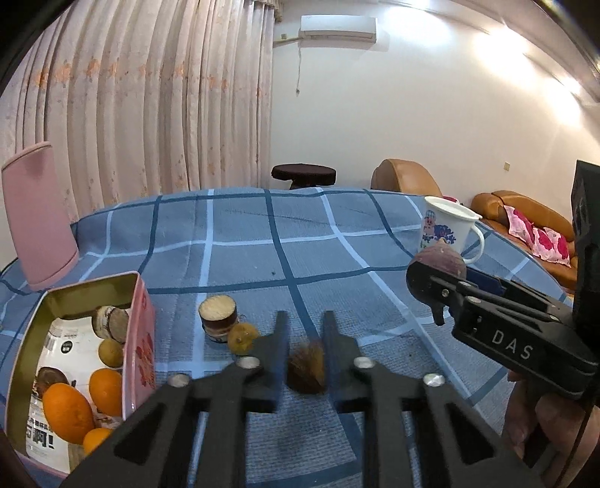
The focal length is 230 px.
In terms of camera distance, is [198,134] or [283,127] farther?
[283,127]

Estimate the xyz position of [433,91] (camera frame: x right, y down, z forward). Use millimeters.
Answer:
(1400, -1784, 1679)

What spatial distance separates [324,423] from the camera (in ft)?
0.43

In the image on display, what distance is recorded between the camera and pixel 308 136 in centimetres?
227.3

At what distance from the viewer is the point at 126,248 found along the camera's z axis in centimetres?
30.6

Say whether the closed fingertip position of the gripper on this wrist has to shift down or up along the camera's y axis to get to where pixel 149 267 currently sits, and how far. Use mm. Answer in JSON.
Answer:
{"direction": "up", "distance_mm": 23}

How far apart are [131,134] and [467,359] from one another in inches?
55.16

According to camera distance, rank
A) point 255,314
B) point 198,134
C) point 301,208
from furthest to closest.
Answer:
point 198,134 > point 301,208 > point 255,314

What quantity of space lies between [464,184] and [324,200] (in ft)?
8.46

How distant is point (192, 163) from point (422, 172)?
1490 mm

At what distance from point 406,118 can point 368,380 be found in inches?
103.70

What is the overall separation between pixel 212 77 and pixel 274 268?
67.06 inches

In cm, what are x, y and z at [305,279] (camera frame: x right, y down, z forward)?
(0.4, 2.5, 27.5)

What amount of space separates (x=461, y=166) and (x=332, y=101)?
160.4 centimetres

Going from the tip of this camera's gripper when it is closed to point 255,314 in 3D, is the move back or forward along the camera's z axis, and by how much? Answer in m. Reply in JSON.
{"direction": "forward", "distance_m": 0.090}

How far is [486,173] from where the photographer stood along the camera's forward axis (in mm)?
1931

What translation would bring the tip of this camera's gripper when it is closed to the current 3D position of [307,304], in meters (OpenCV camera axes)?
(0.005, 0.013, 0.108)

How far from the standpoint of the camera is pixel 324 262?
12.15 inches

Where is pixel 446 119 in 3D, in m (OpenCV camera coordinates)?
(1.554, -1.501, 1.797)

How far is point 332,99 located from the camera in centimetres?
201.5

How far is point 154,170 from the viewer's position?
3.397 feet

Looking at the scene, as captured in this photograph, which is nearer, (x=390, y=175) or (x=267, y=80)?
(x=390, y=175)

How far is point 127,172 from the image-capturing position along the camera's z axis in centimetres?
86.5

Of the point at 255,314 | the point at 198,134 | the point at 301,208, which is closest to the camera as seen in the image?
the point at 255,314

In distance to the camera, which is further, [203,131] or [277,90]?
[277,90]

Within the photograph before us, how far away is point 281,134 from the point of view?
7.513 ft

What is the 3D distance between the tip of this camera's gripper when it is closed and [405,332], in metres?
0.13
